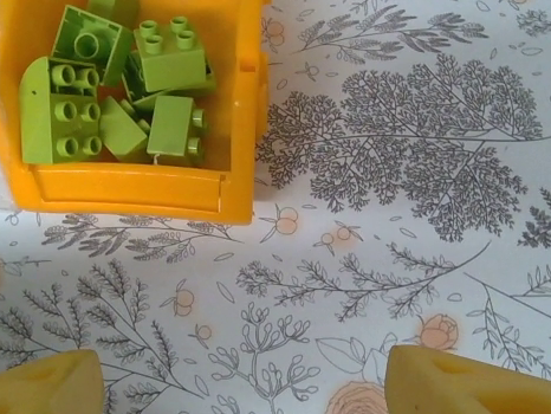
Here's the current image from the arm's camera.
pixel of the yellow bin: (x=129, y=194)
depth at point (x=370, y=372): 23 centimeters.
